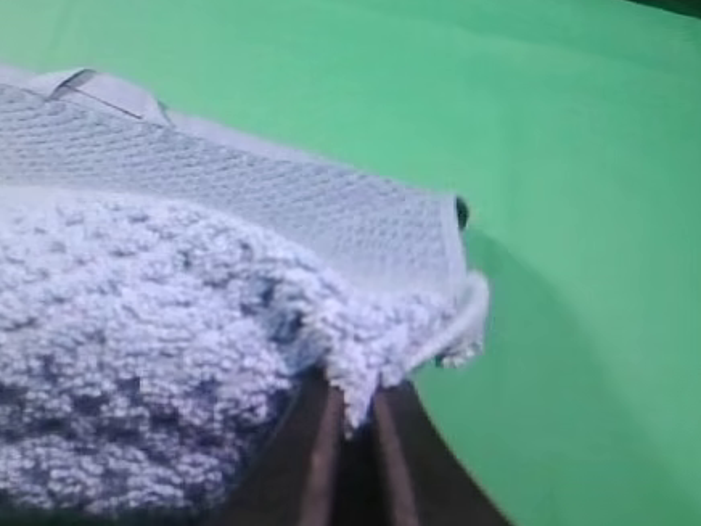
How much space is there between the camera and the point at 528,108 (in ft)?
1.432

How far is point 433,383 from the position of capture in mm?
388

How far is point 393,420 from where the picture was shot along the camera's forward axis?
0.335ft

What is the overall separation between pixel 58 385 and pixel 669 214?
0.357 meters

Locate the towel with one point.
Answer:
(82, 308)

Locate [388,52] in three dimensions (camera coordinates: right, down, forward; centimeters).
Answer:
(2.1, -11.9, 44.2)

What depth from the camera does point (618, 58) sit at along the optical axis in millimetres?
450

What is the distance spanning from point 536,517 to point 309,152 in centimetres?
20.7

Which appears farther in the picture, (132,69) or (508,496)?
(132,69)

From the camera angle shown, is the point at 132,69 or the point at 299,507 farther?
the point at 132,69

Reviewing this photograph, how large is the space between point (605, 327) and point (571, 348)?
0.021 metres

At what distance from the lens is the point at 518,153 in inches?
16.84

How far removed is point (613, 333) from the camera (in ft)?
1.316

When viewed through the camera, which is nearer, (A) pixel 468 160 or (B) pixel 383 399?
(B) pixel 383 399

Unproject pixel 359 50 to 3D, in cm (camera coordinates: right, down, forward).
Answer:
(0.5, -12.0, 44.1)

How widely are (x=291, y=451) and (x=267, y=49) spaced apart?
37.3 cm

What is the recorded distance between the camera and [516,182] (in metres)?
0.422

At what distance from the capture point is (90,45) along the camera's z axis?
1.410ft
